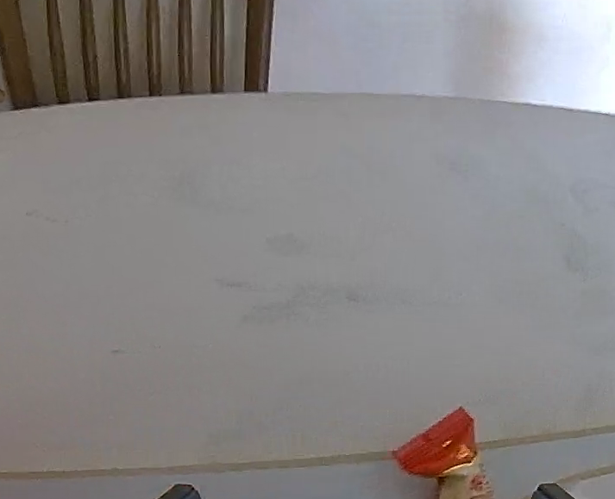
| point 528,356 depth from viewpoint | 28.6 centimetres. |
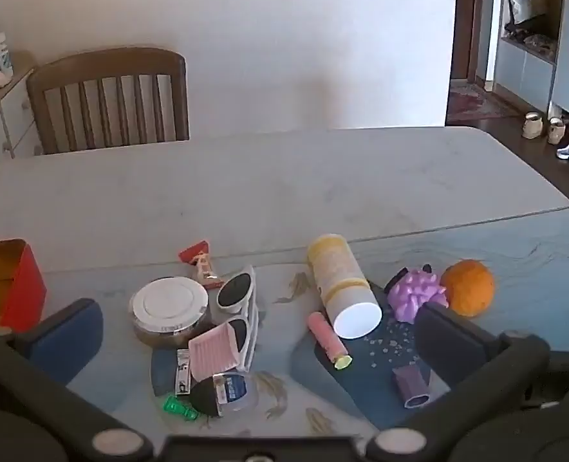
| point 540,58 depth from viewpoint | 244.4 centimetres. |
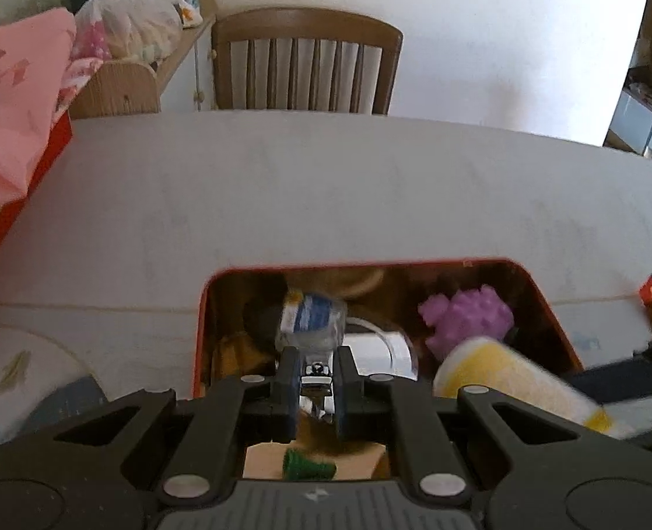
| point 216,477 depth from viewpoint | 6.2 centimetres. |
